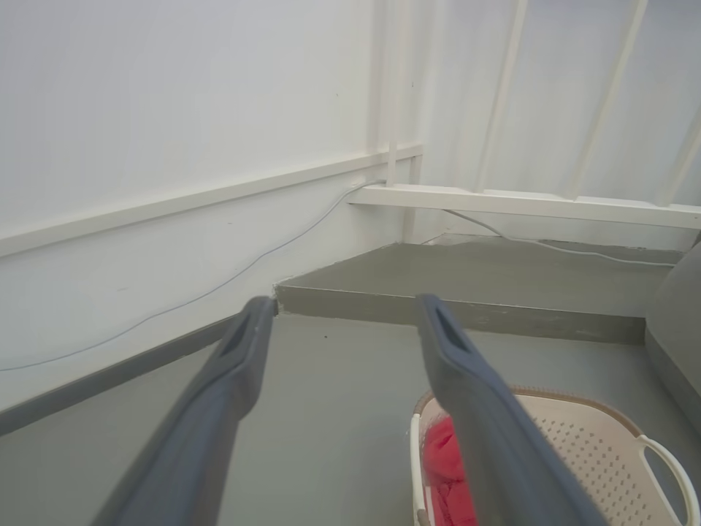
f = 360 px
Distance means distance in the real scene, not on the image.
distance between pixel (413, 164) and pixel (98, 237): 0.729 m
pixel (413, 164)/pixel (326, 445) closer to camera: Pixel (326, 445)
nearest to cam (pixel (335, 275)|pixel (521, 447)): Pixel (521, 447)
